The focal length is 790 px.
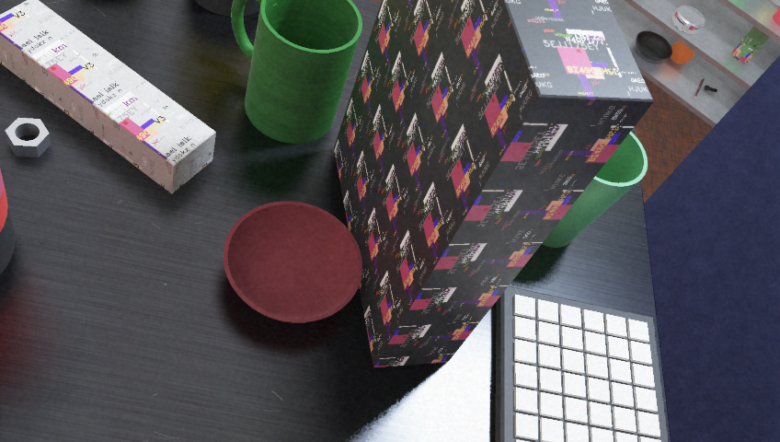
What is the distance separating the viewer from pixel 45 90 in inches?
23.70

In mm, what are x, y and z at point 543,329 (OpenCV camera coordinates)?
(115, 81, 592)

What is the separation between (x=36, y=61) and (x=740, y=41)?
6.730 feet

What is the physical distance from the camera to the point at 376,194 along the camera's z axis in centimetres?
54.5

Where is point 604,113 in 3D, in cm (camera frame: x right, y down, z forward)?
(9.5, -4.7, 34.8)

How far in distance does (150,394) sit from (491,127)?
0.288 metres

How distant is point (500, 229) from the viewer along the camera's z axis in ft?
1.377

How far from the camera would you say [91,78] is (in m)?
0.586

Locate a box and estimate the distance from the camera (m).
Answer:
(473, 154), 0.392 m

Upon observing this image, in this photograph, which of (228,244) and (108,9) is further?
(108,9)

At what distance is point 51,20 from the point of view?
0.606 meters

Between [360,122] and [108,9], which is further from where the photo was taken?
[108,9]

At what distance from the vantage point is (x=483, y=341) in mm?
593

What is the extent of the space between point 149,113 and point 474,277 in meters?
0.279

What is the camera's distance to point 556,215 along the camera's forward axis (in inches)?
16.47

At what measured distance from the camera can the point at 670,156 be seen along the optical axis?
7.140ft

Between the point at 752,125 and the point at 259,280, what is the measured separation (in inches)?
21.42

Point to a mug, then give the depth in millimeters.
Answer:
(292, 73), 583 millimeters

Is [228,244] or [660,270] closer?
[228,244]
